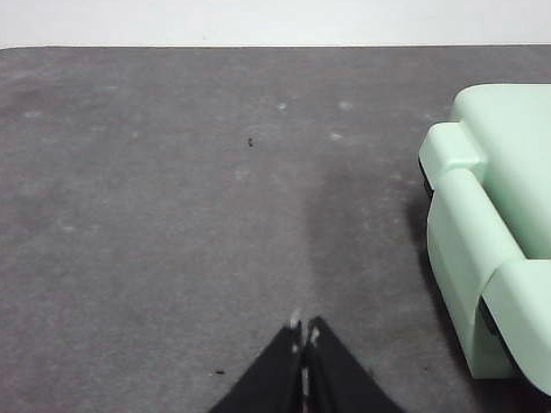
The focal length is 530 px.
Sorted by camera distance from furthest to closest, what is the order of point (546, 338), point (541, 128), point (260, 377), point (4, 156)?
1. point (4, 156)
2. point (541, 128)
3. point (546, 338)
4. point (260, 377)

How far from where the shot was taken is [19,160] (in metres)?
0.441

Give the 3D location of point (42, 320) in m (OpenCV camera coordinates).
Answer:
(-0.123, 0.060, 0.289)

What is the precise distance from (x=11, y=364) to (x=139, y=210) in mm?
137

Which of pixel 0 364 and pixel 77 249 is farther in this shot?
pixel 77 249

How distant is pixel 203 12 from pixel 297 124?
0.877 ft

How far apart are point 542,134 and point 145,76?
452 mm

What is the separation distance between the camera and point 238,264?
324mm

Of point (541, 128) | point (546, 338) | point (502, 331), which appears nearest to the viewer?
point (546, 338)

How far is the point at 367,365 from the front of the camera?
25.8 cm

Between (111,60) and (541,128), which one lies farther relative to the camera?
(111,60)

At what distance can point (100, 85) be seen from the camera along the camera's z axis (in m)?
0.579

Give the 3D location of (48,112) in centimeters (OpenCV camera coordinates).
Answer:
(-21.6, -9.0, 52.2)

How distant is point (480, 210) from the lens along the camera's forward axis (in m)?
0.238

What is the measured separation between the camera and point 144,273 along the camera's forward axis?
0.319 metres

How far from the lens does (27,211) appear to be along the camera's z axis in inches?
14.86

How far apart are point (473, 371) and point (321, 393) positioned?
0.585ft

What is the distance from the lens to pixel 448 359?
0.846 feet

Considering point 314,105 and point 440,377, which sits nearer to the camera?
point 440,377

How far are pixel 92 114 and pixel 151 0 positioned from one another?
22.5 centimetres

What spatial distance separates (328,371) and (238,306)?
0.205 meters

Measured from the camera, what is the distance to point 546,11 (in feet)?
2.207

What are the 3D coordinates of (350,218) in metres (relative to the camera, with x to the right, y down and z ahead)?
(0.052, 0.008, 0.363)
